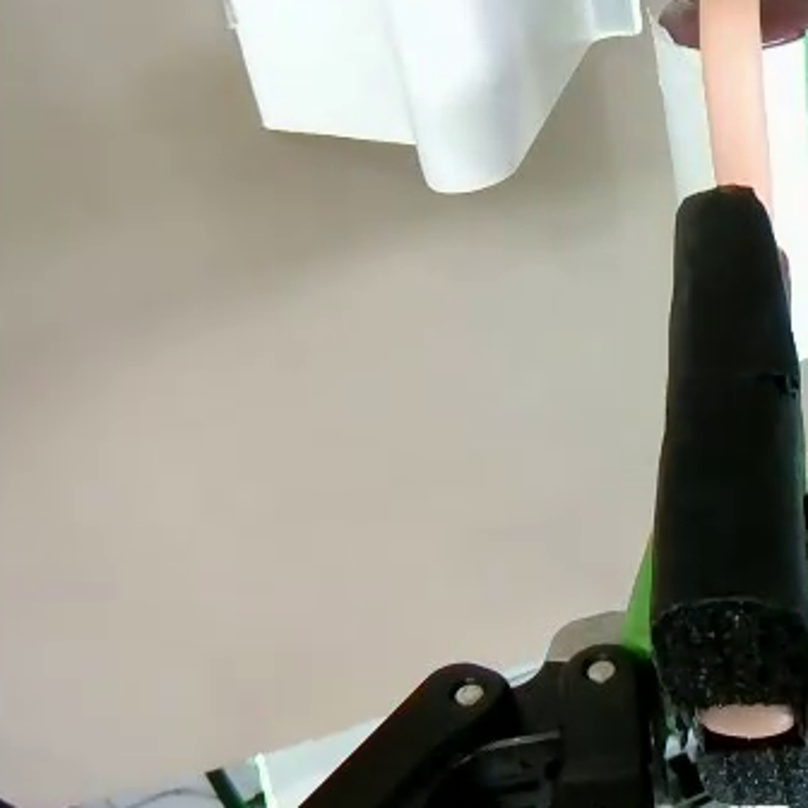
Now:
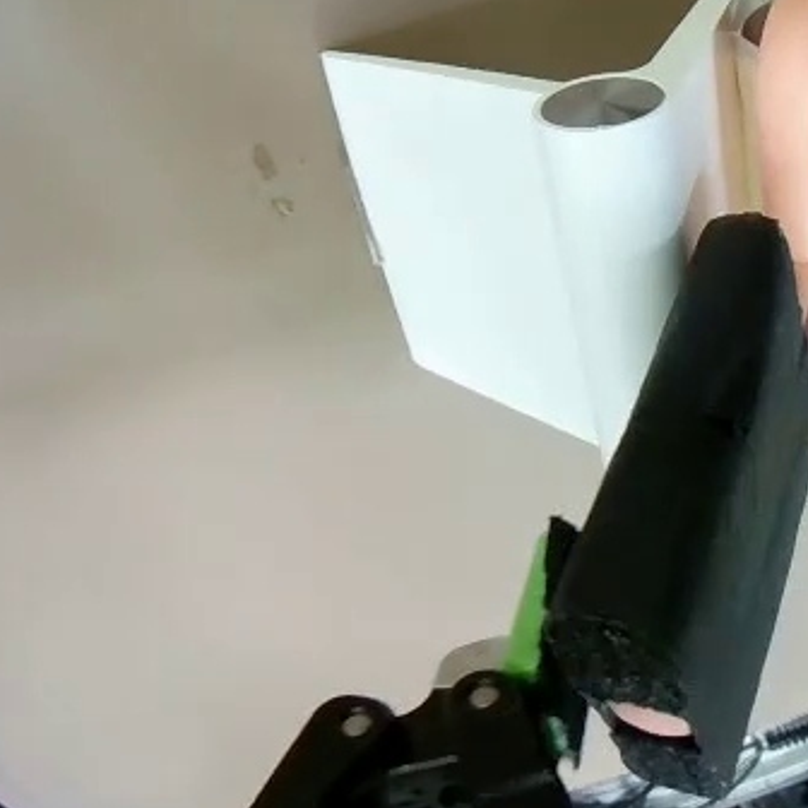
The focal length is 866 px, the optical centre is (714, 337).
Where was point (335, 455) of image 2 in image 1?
[200, 237]
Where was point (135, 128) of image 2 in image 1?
out of view
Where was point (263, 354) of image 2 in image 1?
[134, 126]
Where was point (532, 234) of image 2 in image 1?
out of view
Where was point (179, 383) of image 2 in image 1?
[59, 162]
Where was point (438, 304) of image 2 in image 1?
[283, 45]
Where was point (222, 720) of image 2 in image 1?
[111, 580]
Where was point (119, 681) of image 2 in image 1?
[9, 534]
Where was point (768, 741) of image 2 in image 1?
hidden
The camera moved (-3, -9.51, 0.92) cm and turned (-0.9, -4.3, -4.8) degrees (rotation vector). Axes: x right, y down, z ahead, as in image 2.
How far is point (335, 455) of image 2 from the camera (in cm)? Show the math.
In image 1: (200, 237)
Lens distortion: too large to triangulate
Estimated depth ≈ 27.7 cm
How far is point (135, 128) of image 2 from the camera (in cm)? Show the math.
In image 1: out of view, so can't triangulate
Estimated depth ≈ 19.1 cm
